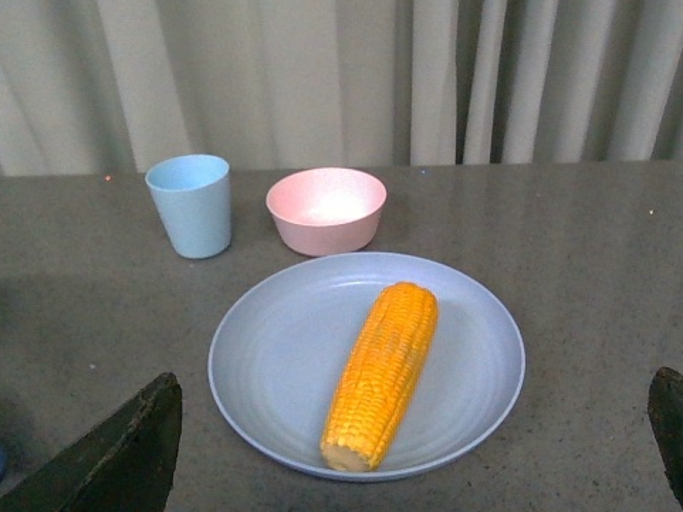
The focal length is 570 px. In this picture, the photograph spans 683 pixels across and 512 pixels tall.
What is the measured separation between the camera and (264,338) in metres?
0.438

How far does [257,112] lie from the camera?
27.43 inches

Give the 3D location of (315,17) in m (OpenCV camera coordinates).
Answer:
(-0.027, -0.255, 0.606)

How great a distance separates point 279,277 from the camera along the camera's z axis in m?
0.471

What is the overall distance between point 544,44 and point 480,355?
0.387 meters

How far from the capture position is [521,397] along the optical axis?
39.0 cm

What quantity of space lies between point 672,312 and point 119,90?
61.7 centimetres

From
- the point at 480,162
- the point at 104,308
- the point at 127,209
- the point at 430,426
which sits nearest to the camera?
the point at 430,426

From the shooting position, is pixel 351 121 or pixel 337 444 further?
pixel 351 121

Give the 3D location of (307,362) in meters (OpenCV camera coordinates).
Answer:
(-0.025, 0.079, 0.419)

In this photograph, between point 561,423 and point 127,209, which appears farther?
point 127,209

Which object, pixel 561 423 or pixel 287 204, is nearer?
pixel 561 423

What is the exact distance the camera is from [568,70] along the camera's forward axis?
0.651 meters

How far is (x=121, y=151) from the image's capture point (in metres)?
0.739

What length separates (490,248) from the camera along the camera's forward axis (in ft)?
1.798

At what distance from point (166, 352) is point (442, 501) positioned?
23.8cm

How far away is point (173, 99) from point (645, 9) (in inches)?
21.66

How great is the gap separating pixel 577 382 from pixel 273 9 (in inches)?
18.70

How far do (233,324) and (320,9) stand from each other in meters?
0.362

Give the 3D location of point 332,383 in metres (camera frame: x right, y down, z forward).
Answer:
(-0.006, 0.091, 0.401)

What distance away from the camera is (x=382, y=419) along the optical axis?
0.331 m

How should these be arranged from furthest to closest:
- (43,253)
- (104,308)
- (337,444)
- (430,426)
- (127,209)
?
(127,209) > (43,253) > (104,308) > (430,426) > (337,444)

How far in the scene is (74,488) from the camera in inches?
2.80
